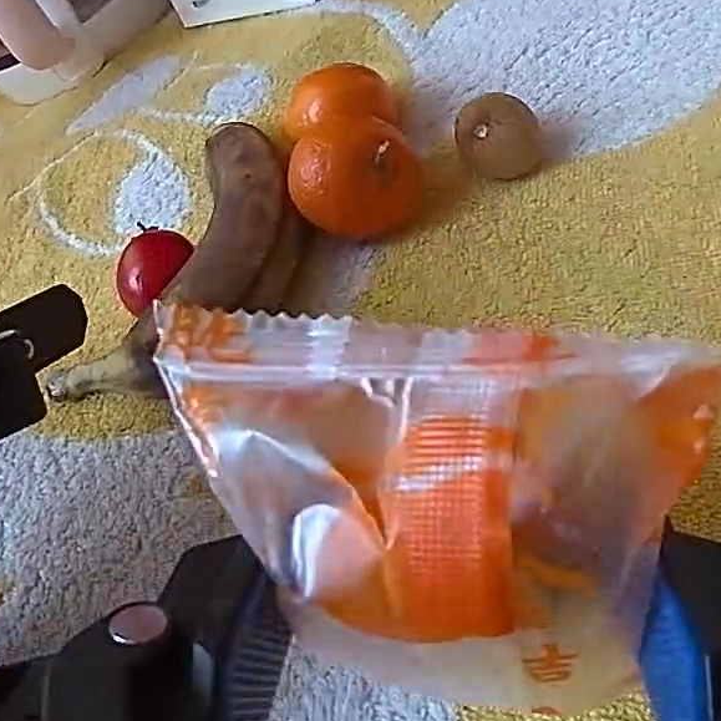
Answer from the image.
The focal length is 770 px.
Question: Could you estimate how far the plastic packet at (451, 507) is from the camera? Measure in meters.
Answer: Around 0.084 m.

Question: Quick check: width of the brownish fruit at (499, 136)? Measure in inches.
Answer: Somewhere near 1.0 in.

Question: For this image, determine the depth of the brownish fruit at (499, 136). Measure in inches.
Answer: Maybe 8.8 in.

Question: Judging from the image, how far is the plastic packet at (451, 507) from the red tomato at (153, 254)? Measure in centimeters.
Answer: 17.3 cm

